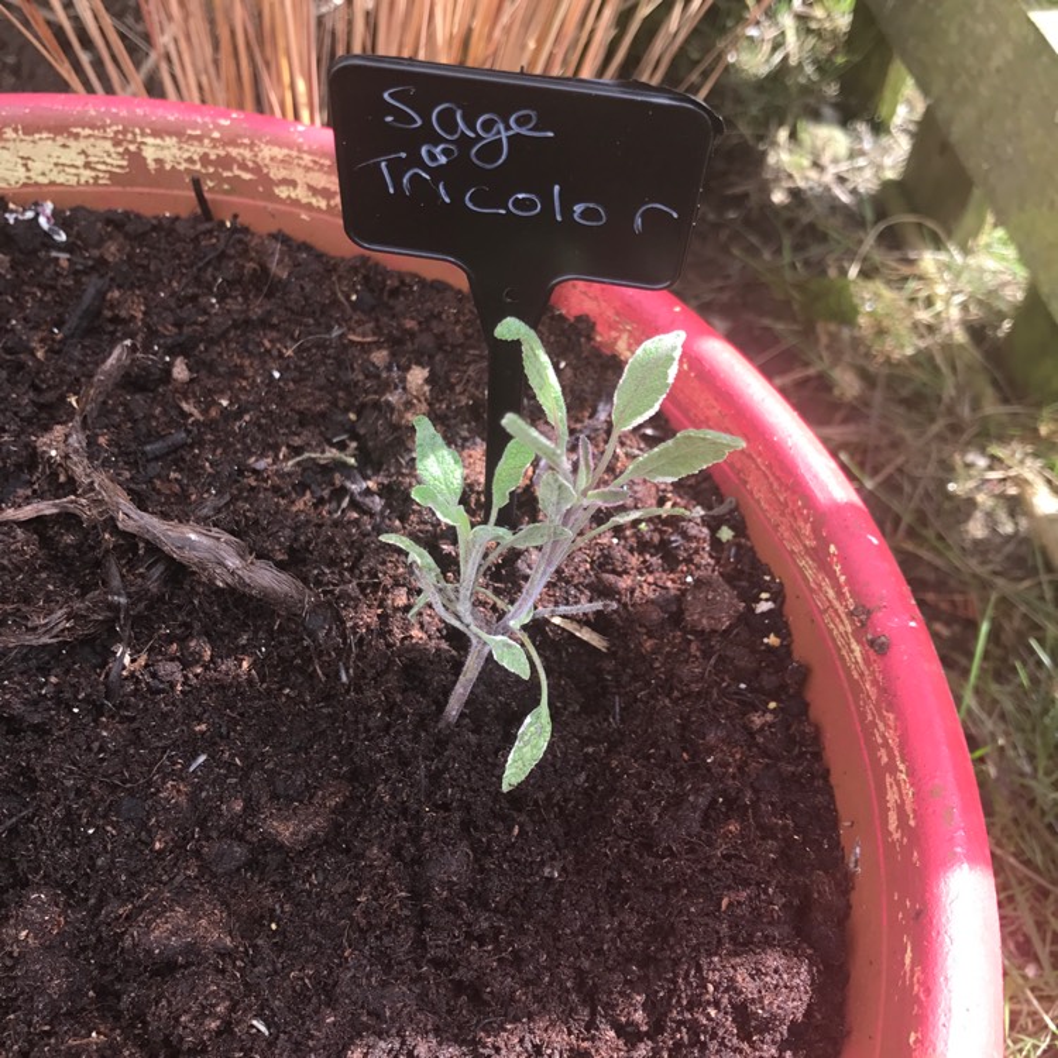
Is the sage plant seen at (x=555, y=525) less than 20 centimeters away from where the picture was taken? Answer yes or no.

no

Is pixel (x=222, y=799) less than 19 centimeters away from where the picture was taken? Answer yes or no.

no

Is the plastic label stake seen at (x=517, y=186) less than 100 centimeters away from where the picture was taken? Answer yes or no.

yes

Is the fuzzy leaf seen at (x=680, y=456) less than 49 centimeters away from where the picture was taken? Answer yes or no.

yes

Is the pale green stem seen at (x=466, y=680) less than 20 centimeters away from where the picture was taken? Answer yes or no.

no

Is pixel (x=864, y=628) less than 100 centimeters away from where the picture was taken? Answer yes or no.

yes

